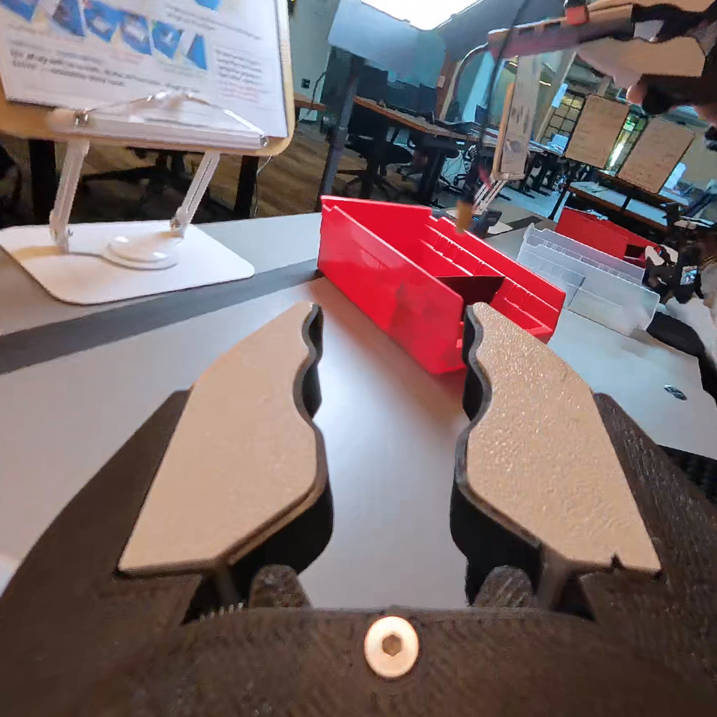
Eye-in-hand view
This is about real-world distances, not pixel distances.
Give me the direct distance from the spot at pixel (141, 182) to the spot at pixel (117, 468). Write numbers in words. three thousand twenty-one millimetres
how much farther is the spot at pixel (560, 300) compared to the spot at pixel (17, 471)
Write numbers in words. two hundred seventy millimetres
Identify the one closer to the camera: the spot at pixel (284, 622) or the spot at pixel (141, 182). the spot at pixel (284, 622)
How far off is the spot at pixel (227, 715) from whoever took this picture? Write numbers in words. forty-eight millimetres
